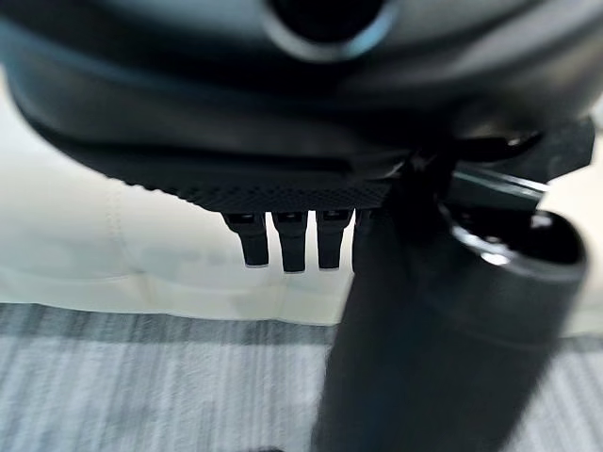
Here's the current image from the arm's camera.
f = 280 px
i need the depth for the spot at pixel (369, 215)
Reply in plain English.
Relative to the camera, the spot at pixel (369, 215) sits at a depth of 115mm.

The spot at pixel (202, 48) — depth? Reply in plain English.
The camera sees the spot at pixel (202, 48) at a depth of 43mm.

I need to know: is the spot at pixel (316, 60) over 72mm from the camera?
no

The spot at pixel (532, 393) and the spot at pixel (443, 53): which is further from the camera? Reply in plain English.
Depth comparison of the spot at pixel (532, 393) and the spot at pixel (443, 53): the farther is the spot at pixel (532, 393).

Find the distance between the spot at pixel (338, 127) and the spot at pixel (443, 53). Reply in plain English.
The spot at pixel (443, 53) lies at a distance from the spot at pixel (338, 127) of about 20mm.

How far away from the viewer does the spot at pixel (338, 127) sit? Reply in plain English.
Relative to the camera, the spot at pixel (338, 127) sits at a depth of 54mm.

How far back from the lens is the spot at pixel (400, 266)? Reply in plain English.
The distance from the camera to the spot at pixel (400, 266) comes out to 65mm.

